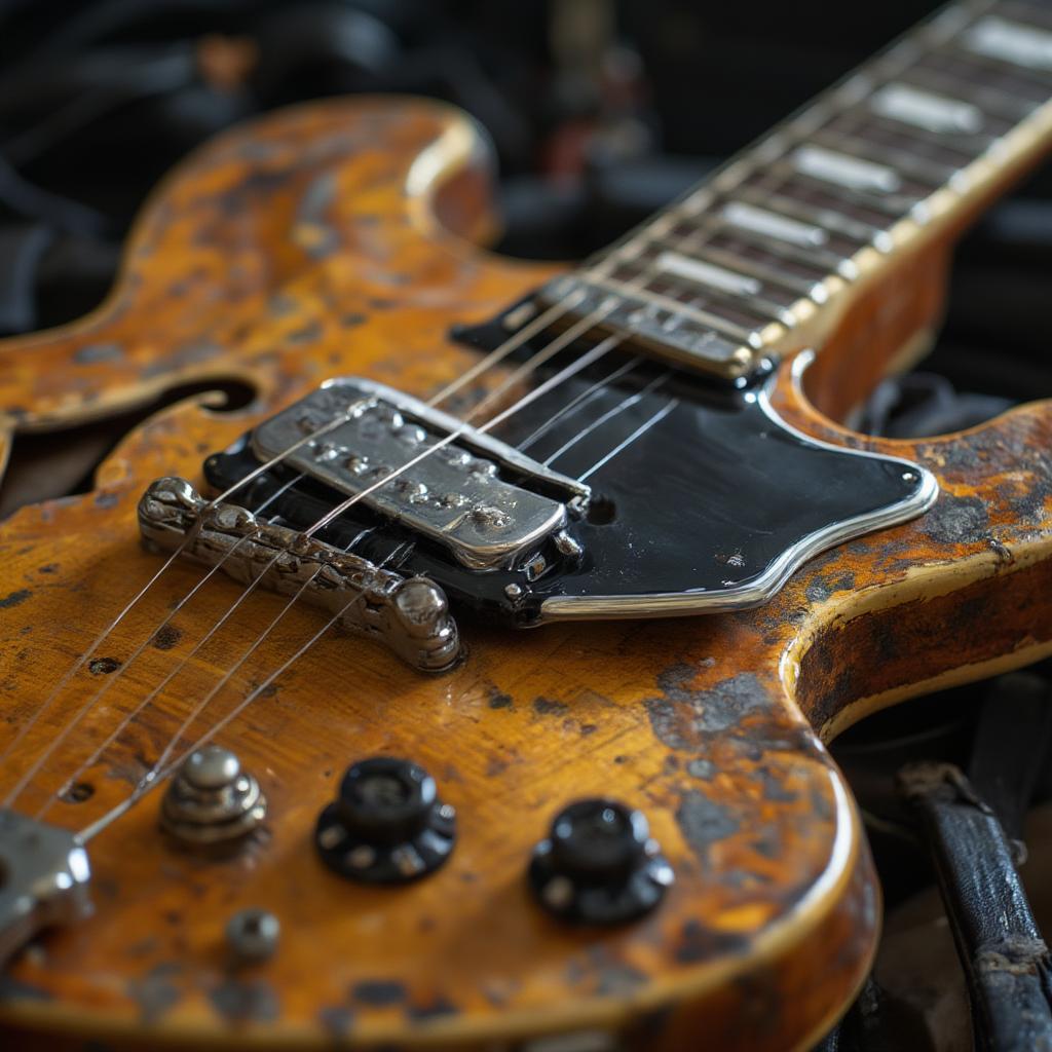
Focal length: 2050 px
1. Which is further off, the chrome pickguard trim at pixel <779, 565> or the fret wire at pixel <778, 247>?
the fret wire
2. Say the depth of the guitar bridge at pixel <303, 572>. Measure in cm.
48.4 cm
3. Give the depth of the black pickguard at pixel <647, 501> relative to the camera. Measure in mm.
505 mm
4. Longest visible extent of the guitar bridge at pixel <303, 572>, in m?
0.082 m
